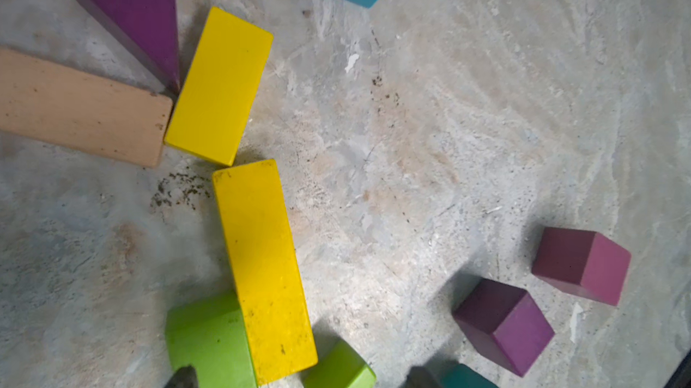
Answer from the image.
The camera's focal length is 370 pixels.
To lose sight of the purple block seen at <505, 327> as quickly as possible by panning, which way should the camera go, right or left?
left
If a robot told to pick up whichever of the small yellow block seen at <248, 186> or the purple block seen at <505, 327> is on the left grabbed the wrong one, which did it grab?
the purple block
